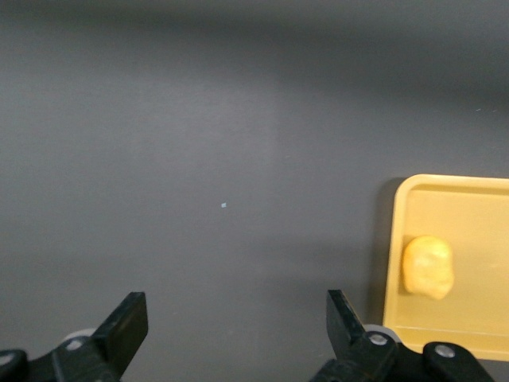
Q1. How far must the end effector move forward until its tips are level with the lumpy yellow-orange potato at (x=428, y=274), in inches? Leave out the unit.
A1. 9.6

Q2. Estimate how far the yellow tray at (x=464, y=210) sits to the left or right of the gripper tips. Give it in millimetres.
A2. right 317

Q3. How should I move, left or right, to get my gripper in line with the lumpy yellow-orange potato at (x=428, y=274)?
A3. right

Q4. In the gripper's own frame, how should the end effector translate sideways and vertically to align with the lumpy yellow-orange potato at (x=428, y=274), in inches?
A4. right 9.5, down 2.7

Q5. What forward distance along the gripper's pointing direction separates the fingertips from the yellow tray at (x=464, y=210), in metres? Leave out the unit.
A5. 0.292

